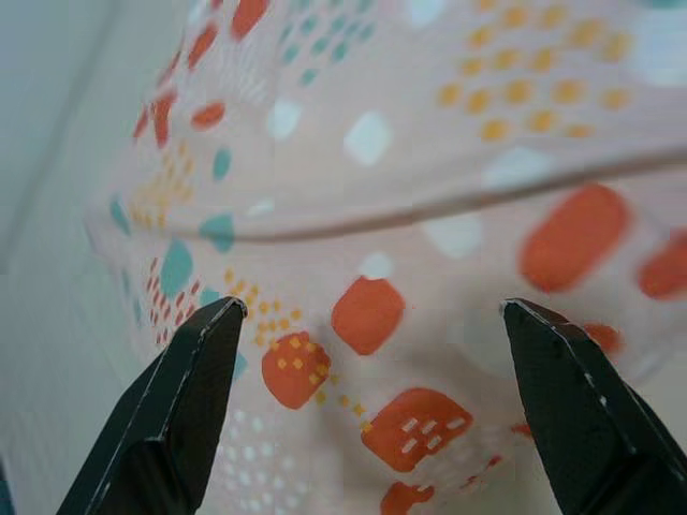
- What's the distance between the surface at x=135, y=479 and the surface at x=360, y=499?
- 11.1 cm
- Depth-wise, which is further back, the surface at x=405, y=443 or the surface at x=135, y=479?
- the surface at x=405, y=443
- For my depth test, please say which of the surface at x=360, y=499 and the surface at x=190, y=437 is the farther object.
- the surface at x=360, y=499
